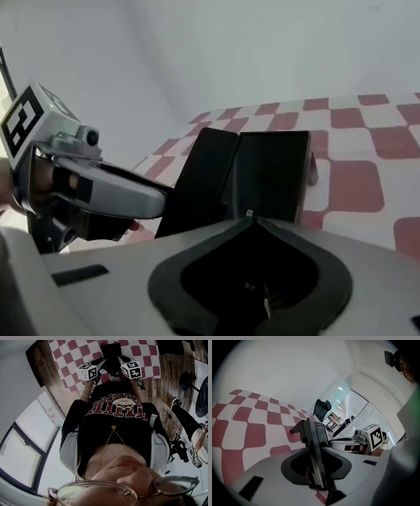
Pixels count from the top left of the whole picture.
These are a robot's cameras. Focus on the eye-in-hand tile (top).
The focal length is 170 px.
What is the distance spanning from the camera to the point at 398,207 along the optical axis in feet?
0.355

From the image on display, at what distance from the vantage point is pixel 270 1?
0.556 m

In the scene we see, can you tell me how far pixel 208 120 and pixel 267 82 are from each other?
2.042 feet

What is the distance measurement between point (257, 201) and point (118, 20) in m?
1.723

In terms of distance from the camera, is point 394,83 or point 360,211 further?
point 394,83

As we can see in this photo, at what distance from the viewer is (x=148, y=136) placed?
4.724 ft

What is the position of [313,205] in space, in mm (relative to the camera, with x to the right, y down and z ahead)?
(119, 49, 174)

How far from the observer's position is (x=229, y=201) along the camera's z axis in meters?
0.142

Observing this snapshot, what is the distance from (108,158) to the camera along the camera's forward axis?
121.3cm

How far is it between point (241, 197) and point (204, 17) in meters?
1.166

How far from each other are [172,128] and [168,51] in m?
0.706

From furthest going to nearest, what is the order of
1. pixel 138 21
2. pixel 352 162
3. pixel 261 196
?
pixel 138 21 > pixel 352 162 > pixel 261 196

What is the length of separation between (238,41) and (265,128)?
80.6 cm

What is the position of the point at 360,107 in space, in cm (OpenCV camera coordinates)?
(31.4, -11.9, 24.4)

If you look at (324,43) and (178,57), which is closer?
(324,43)

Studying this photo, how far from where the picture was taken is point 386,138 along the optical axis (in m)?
0.165

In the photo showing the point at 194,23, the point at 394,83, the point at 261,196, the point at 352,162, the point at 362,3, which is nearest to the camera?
the point at 261,196

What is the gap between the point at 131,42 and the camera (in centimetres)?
117.2

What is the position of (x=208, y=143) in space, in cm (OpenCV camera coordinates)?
(-0.2, -2.5, 17.3)

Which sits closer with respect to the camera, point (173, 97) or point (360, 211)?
point (360, 211)

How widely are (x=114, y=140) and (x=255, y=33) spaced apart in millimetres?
1216

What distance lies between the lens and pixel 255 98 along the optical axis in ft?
3.380

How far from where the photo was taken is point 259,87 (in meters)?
0.955
